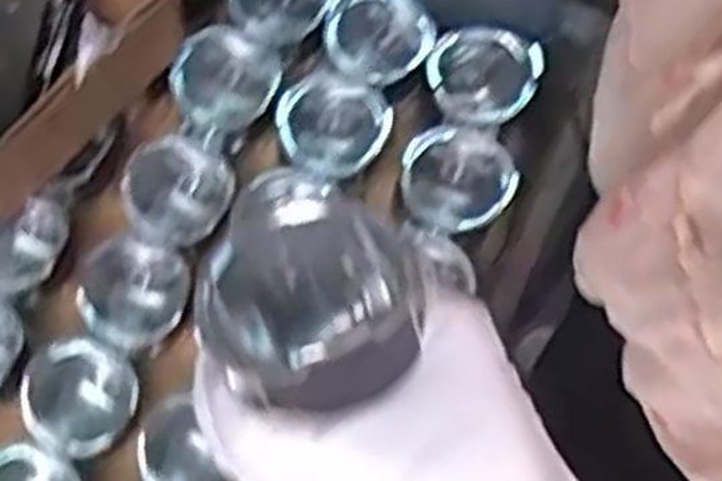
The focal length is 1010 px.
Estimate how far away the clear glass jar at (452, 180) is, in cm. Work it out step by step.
Edge pixels: (399, 180), (520, 180)
Actual span ≈ 9.3 cm
Span in pixels = 520 - 399 = 121 px
Distance from the camera = focal length · actual span / span in pixels = 1010 · 9.3 / 121 = 77.6 cm
